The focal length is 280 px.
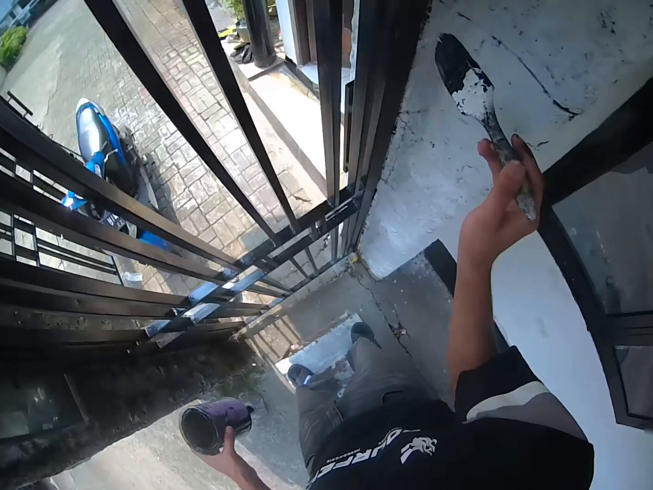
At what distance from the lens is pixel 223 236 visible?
6.692 feet

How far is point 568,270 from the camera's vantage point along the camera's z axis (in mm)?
754

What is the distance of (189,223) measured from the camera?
2072 mm

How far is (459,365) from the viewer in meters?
0.343

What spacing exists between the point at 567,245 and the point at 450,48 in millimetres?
955

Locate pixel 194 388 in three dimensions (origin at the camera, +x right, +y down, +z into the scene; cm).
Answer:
(-61.8, 66.4, 108.5)

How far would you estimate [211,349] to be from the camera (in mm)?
1549

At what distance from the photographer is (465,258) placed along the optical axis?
26.0cm

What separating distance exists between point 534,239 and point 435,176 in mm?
723

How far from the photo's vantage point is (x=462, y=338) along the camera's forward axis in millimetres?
324

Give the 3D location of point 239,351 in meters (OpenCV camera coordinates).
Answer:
(-0.658, 0.802, 1.949)

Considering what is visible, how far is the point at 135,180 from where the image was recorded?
1788 millimetres

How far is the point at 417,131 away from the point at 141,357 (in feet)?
3.873

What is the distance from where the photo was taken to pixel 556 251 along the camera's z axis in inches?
31.65

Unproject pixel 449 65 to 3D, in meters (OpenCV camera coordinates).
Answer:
(0.123, -0.180, 0.222)
